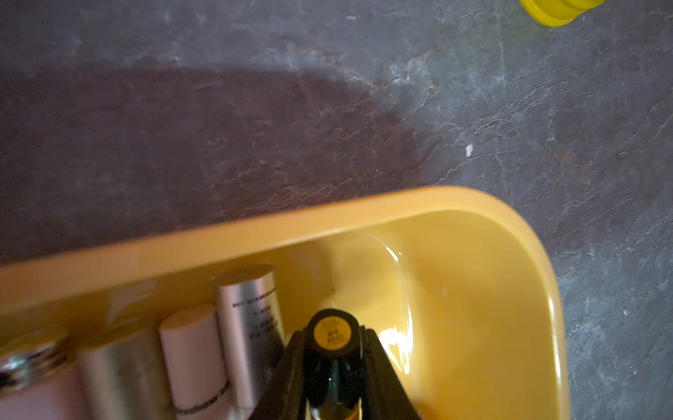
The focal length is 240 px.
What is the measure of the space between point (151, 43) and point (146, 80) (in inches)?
0.53

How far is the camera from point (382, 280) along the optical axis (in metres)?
0.125

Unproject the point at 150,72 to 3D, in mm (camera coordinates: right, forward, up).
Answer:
(-71, 92, 50)

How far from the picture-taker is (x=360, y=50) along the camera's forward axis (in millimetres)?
120

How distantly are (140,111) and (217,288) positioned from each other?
0.231 ft

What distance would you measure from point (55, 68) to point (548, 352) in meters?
0.189

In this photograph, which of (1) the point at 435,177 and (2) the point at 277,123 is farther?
(1) the point at 435,177

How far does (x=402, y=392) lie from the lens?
0.208ft

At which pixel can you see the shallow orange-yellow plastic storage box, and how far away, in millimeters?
(364, 207), 50 millimeters

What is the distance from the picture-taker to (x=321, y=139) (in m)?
0.115

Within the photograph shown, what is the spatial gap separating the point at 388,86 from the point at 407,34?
0.030 m

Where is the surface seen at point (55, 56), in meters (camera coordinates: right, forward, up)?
(-0.097, 0.082, 0.050)

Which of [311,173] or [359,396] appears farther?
[311,173]

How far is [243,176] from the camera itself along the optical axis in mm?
104

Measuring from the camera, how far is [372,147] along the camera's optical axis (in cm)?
12.5

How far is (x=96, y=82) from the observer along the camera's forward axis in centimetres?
8.6

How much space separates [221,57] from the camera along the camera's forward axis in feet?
0.326

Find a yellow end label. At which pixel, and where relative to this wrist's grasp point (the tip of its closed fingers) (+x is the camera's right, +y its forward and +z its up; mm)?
(332, 333), offset (-1, -16, 11)

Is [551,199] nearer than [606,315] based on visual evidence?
Yes
